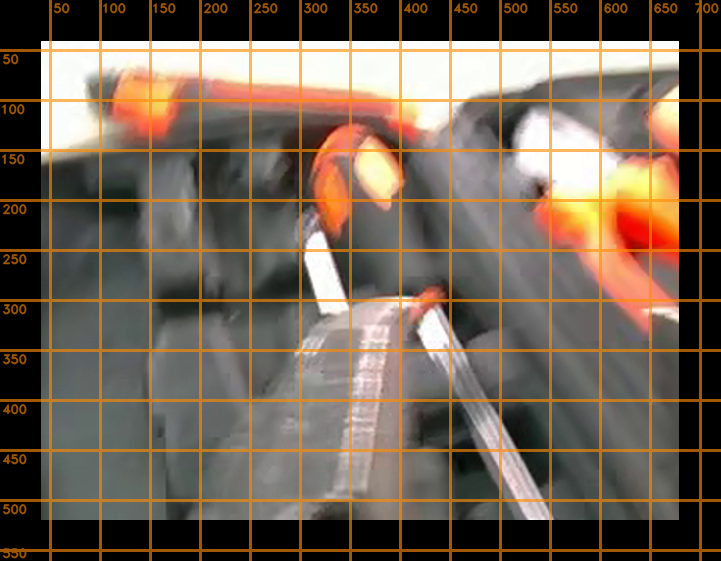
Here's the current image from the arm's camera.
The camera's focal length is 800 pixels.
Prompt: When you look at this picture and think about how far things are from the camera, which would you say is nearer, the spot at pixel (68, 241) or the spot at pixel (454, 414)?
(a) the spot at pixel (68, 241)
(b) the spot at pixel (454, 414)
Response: b

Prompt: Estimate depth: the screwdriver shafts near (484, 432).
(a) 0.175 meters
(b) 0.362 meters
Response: a

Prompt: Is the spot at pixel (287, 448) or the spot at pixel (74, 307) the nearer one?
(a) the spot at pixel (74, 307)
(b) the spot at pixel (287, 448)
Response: b

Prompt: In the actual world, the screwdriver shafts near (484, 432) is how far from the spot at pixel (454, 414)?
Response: 0.008 meters

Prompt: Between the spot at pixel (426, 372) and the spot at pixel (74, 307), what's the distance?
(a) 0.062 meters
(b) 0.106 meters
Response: b

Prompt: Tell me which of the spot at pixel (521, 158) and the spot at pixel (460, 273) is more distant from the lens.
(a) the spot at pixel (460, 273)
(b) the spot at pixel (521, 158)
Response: b

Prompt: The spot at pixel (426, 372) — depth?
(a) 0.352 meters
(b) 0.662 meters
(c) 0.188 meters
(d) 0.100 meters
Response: c

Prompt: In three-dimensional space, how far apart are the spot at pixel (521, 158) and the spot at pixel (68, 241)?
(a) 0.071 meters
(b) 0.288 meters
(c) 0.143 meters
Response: c

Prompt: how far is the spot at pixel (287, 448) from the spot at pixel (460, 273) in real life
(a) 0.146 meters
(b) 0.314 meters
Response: a

